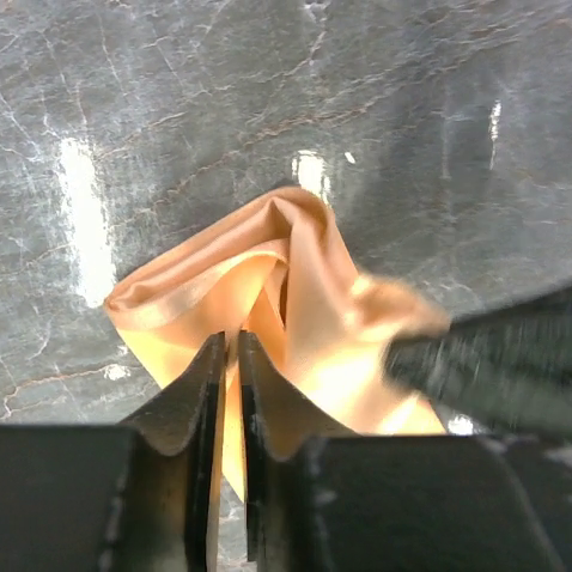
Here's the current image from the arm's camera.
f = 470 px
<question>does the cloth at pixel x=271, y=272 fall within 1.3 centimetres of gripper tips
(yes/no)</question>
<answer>no</answer>
